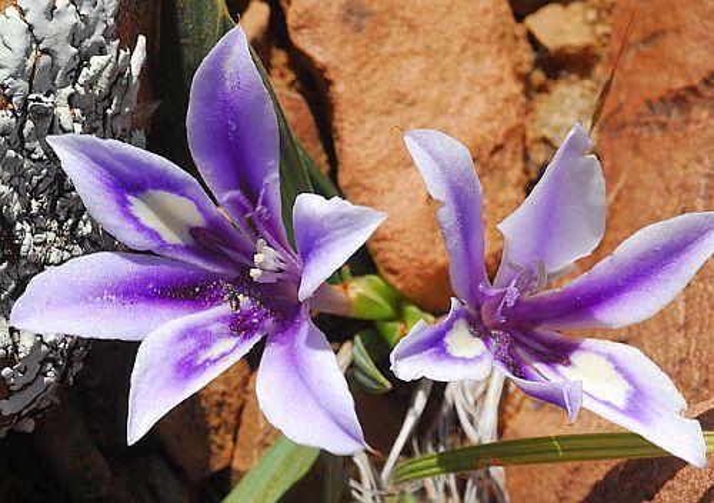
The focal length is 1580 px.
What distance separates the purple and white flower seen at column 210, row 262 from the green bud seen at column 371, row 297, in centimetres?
approx 3.0 centimetres
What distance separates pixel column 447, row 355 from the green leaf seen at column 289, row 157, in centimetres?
approx 4.2 centimetres
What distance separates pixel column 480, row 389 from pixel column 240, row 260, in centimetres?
approx 4.8 centimetres
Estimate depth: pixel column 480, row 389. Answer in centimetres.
Its depth is about 21.3 centimetres.
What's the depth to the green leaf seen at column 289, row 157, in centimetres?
19.6 centimetres from the camera.
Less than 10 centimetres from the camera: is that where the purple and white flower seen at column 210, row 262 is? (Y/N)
N
